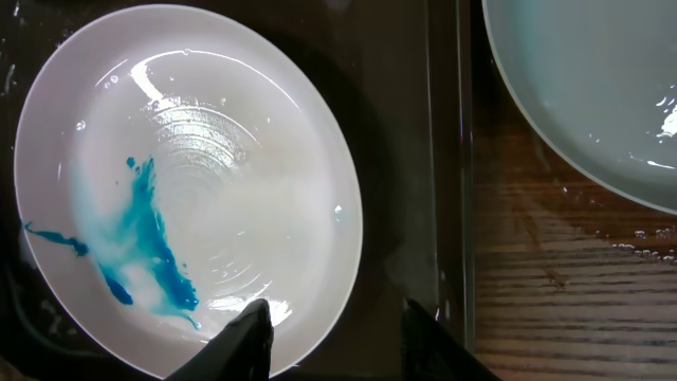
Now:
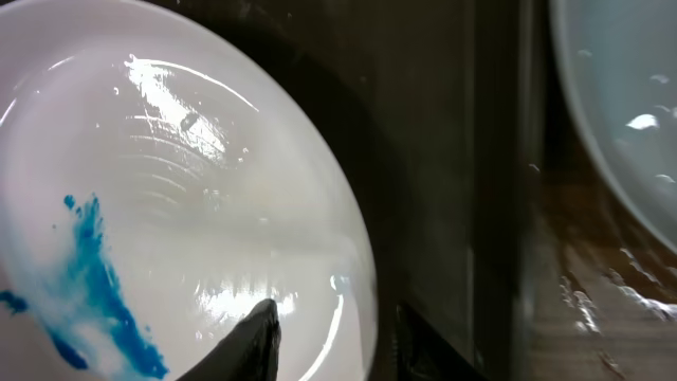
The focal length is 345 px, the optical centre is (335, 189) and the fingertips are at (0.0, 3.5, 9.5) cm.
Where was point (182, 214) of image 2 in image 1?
[220, 172]
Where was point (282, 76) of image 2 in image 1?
[297, 64]
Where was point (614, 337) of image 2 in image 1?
[555, 255]
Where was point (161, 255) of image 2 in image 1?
[204, 205]
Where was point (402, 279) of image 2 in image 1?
[384, 222]
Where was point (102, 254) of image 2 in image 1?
[152, 203]
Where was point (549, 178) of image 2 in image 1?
[493, 131]
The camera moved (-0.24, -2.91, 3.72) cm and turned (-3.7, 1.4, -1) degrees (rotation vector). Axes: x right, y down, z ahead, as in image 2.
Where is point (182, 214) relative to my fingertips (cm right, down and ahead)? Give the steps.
Match in image 1: (220, 172)
Lens distortion: small
With the camera's turn undone = (220, 172) rotated by (3.7, -1.4, 1) degrees = (210, 147)
Parallax in y = 147 - 214 = -67 px
Pixels from centre = 147 - 189 = -42 px
Depth = (focal length * move down - pixels from centre * move ahead) / parallax = (345 * (-2.91) - (-42) * 3.72) / (-67) = (-1003.95 - (-156.24)) / (-67) = -847.71 / (-67) = 12.7 cm
Right of the camera = (x - centre x) * depth / focal length = (182 - 335) * 12.7 / 345 = -5.6 cm
Down from the camera = (y - centre y) * depth / focal length = (214 - 189) * 12.7 / 345 = 0.9 cm
Offset = (right, down, depth) - fingertips = (-5.6, 0.9, 12.7) - (0.0, 3.5, 9.5) = (-5.6, -2.6, 3.2) cm
Between the fingers? no
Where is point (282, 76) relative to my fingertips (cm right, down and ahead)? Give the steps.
Match in image 1: (297, 64)
Lens distortion: small
With the camera's turn undone = (297, 64) rotated by (3.7, -1.4, 1) degrees = (290, 37)
Parallax in y = 37 - 76 = -39 px
Pixels from centre = 37 - 189 = -152 px
Depth = (focal length * move down - pixels from centre * move ahead) / parallax = (345 * (-2.91) - (-152) * 3.72) / (-39) = (-1003.95 - (-565.44)) / (-39) = -438.51 / (-39) = 11.2 cm
Right of the camera = (x - centre x) * depth / focal length = (282 - 335) * 11.2 / 345 = -1.7 cm
Down from the camera = (y - centre y) * depth / focal length = (76 - 189) * 11.2 / 345 = -3.7 cm
Offset = (right, down, depth) - fingertips = (-1.7, -3.7, 11.2) - (0.0, 3.5, 9.5) = (-1.7, -7.2, 1.7) cm
Between the fingers? no
